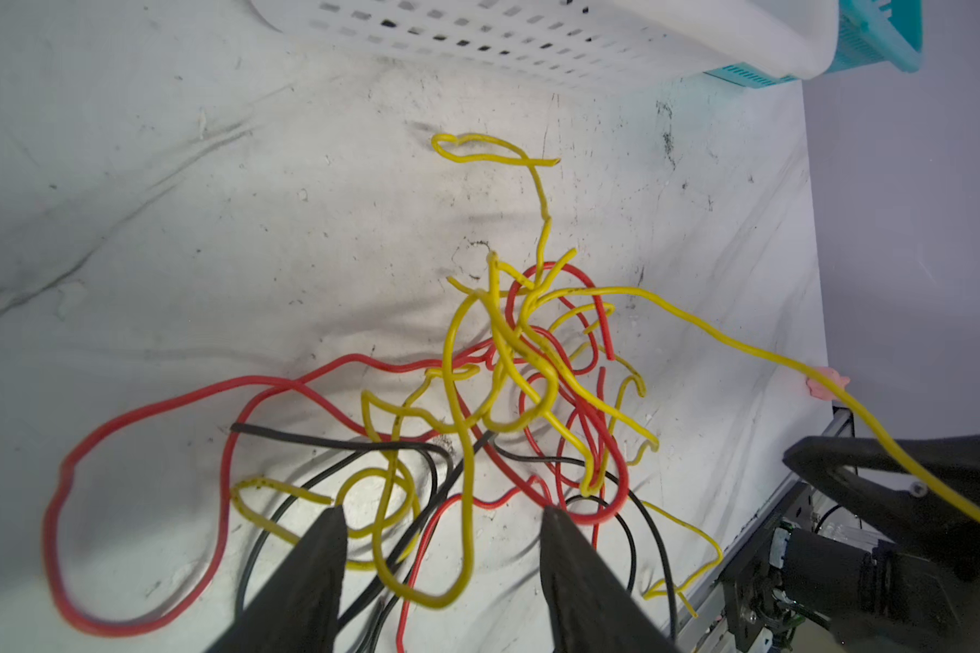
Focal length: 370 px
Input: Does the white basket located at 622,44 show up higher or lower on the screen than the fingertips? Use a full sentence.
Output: The white basket located at 622,44 is higher in the 2D image.
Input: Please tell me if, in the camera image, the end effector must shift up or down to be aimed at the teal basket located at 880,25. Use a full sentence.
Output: To face the teal basket located at 880,25 head-on, the arm should shift in its camera frame up.
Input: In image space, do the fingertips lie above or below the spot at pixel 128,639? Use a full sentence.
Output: In the picture, the fingertips are above the spot at pixel 128,639.
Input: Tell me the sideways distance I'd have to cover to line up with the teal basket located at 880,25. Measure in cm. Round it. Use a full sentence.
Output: The sideways correction needed to align the end effector with the teal basket located at 880,25 is 25 cm to the right.
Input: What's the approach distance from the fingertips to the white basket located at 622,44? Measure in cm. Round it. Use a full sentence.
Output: Along the gripper's pointing direction, the white basket located at 622,44 lies ahead of the fingertips by 12 cm.
